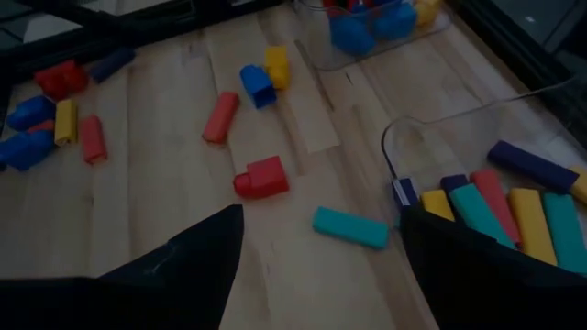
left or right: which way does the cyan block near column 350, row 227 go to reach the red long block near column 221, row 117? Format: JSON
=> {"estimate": "left"}
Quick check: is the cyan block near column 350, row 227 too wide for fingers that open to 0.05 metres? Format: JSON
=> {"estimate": false}
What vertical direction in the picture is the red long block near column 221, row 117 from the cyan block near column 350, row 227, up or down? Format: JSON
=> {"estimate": "up"}
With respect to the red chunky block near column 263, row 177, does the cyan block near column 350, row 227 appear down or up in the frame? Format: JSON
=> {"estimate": "down"}
